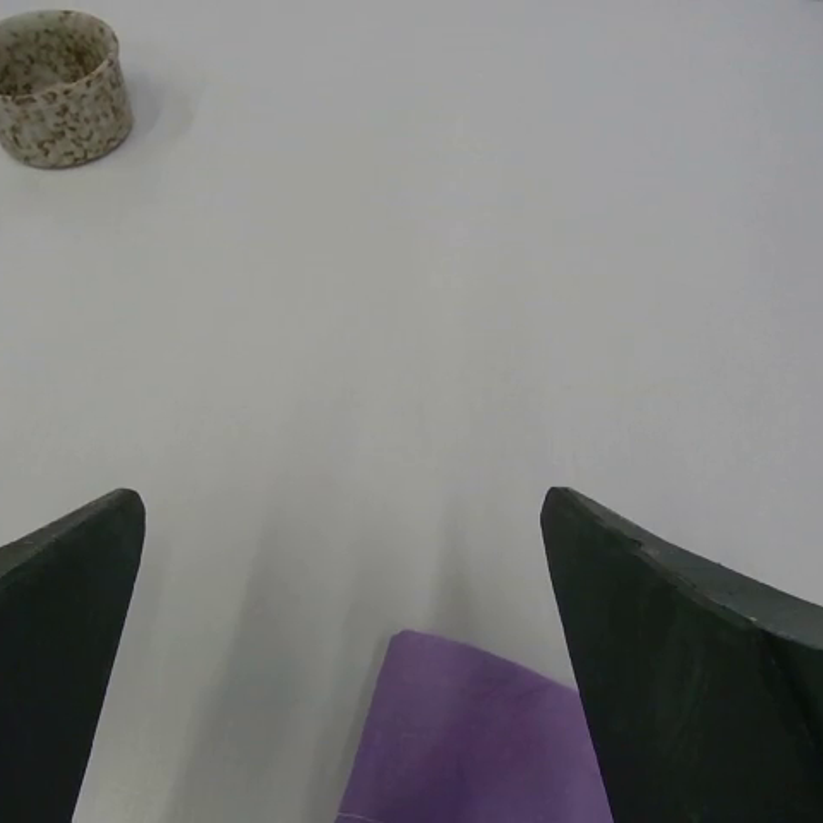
The Euclidean distance from the gripper fingertips to the purple placemat seen at (472, 736) is 3 in.
